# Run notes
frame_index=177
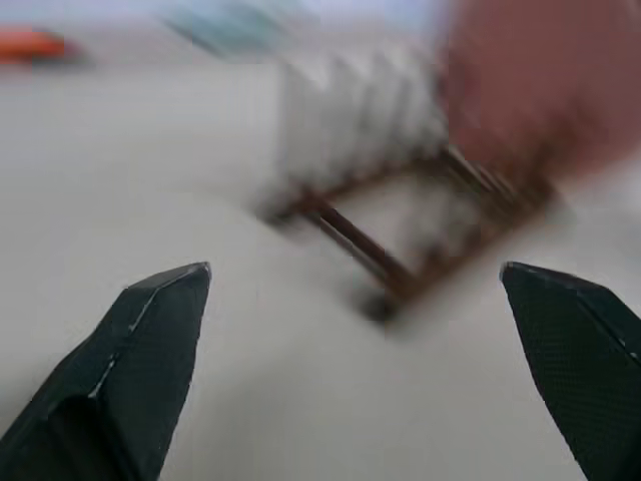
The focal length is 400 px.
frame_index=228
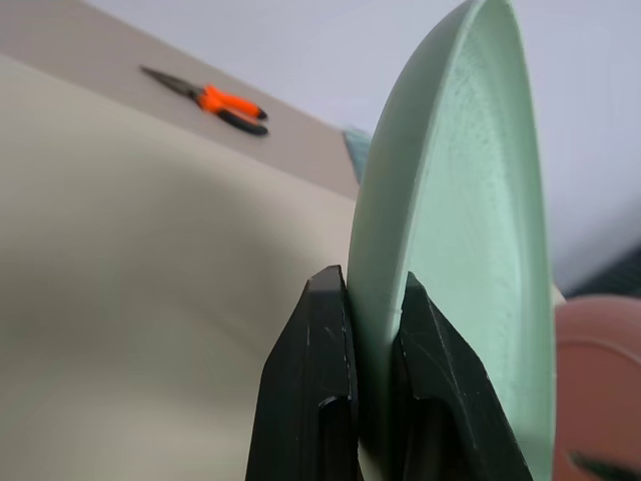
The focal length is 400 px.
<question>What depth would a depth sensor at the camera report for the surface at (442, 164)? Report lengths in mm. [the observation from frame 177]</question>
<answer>352 millimetres</answer>
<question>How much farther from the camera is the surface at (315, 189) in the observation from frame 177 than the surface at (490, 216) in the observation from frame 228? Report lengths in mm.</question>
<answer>75 millimetres</answer>
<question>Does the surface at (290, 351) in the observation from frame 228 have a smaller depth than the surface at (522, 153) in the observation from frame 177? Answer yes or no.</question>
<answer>Yes</answer>
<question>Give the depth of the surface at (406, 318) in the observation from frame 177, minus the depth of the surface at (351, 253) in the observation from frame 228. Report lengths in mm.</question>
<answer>131 millimetres</answer>
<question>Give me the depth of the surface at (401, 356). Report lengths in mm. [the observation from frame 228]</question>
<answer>63 millimetres</answer>
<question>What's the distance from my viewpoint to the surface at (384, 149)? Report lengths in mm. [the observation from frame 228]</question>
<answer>77 millimetres</answer>
